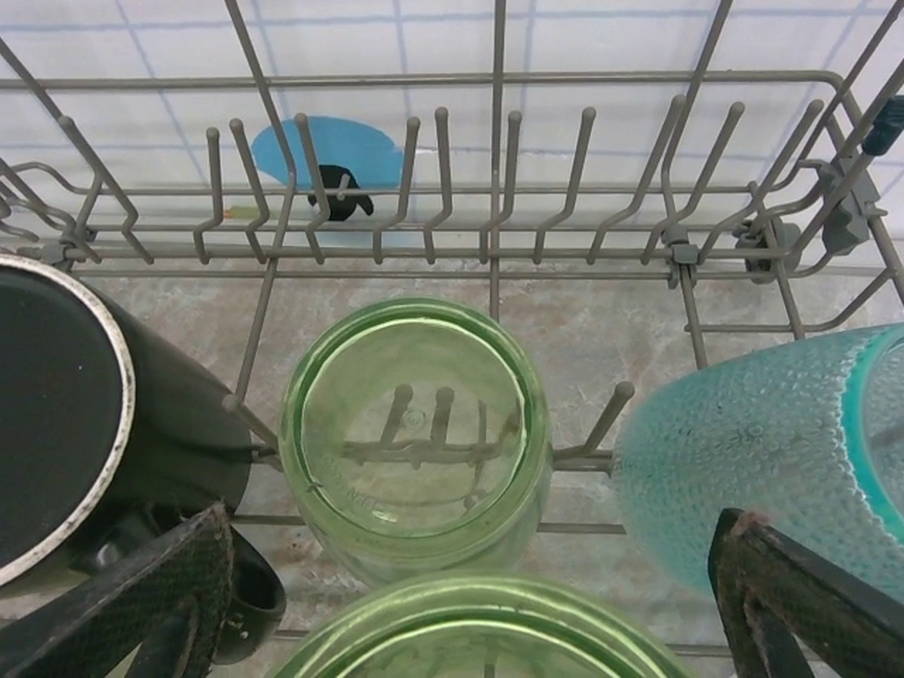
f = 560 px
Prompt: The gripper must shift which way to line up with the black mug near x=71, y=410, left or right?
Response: left

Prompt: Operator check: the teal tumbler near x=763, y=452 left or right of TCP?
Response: right

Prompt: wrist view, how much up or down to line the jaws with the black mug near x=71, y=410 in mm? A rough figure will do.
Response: up 4

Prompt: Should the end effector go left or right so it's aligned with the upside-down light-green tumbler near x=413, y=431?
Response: left

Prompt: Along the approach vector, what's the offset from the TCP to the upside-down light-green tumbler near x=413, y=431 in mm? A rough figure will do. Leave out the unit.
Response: 36

